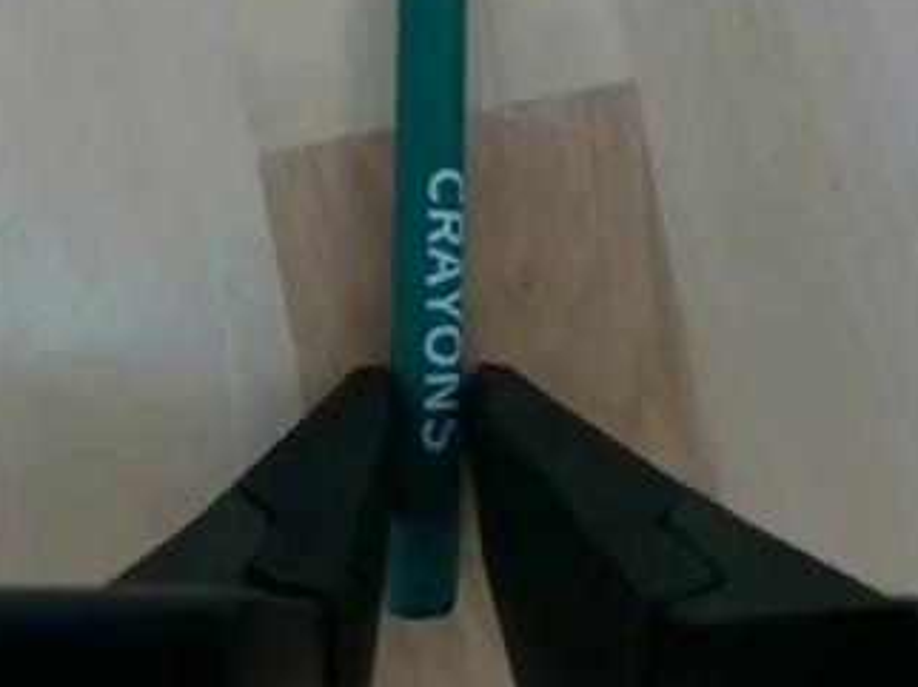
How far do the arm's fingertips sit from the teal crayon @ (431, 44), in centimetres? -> Right now, the teal crayon @ (431, 44) is 4.7 centimetres from the gripper tips.
